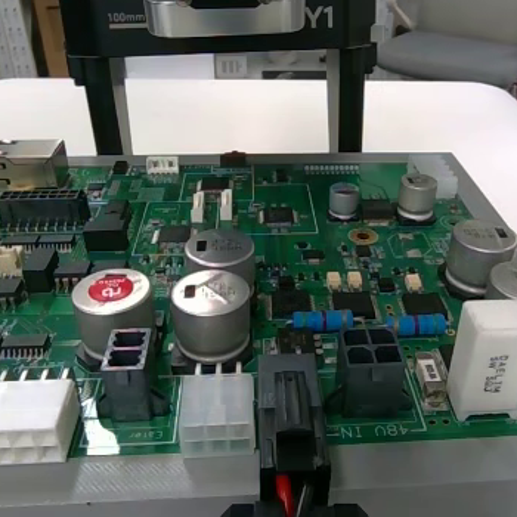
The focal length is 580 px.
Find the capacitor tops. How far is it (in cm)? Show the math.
Pixel: (216, 296)
Edge pixels: (210, 271), (210, 364)
Apparent span = 364 - 271 = 93 px
Physical span ≈ 2.2 cm
Depth = focal length * physical span / apparent span = 580 * 2.2 / 93 = 13.7 cm
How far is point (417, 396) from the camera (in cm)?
12.7
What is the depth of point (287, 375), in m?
0.12
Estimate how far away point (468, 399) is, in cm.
11.8
